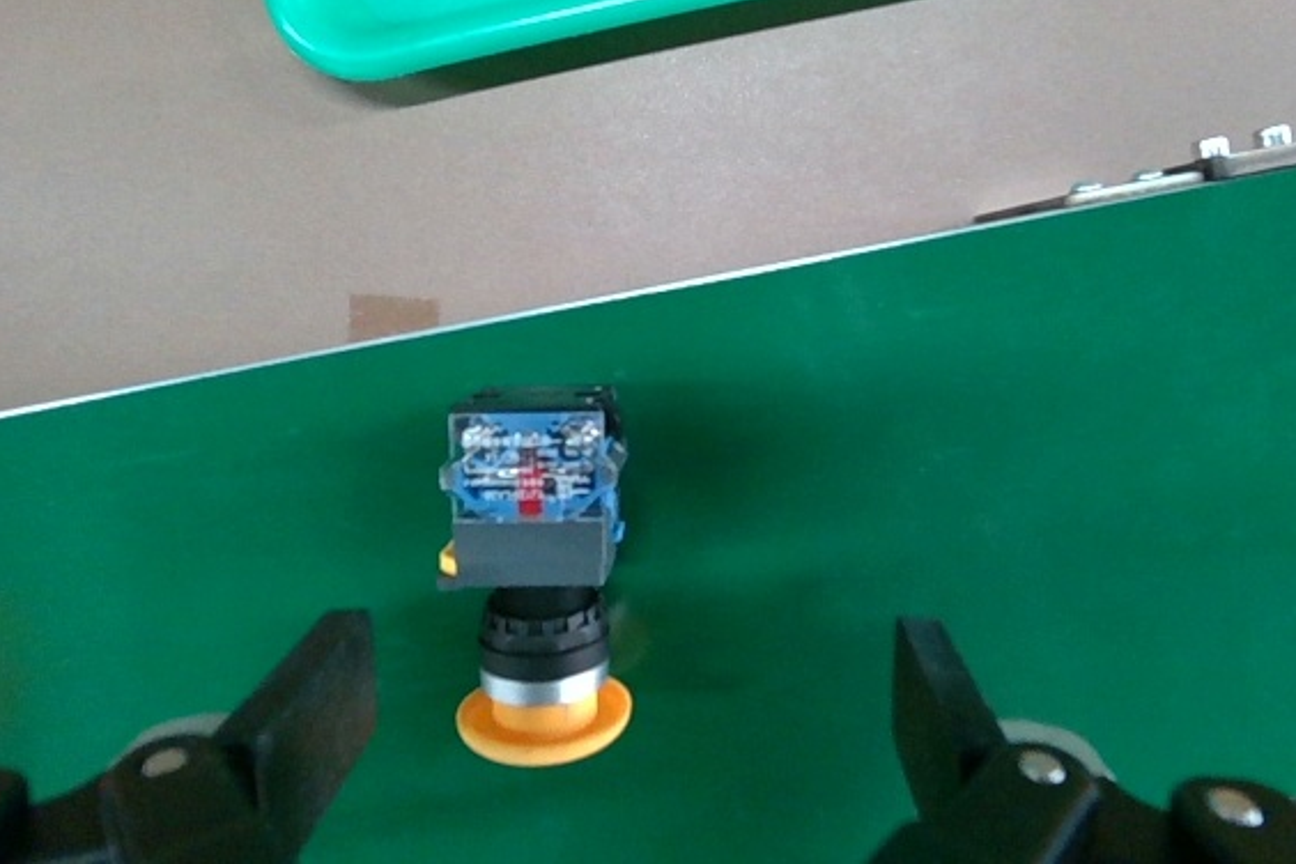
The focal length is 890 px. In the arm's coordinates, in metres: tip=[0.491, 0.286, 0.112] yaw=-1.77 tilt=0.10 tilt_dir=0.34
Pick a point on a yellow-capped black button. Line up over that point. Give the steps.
Yellow-capped black button: pixel (534, 564)
Where the gripper would land: (664, 560)
Gap right in the image ≈ -0.022 m
Gap up in the image ≈ 0.012 m
Image right, in the arm's axes = (cos(yaw), sin(yaw)) = (cos(-1.77), sin(-1.77)) = (-0.198, -0.980)
Image up, in the arm's axes = (-sin(yaw), cos(yaw)) = (0.980, -0.198)
Move = gap right × image right + gap up × image up = -0.022 × (-0.198, -0.980) + 0.012 × (0.980, -0.198) = (0.016, 0.019) m
Target = tip + move = (0.491, 0.286) + (0.016, 0.019) = (0.507, 0.305) m
Distance to move = √(0.016² + 0.019²) = 0.025 m
Lined up before moving (within 0.02 m)? 0.025 ≥ 0.02, so no
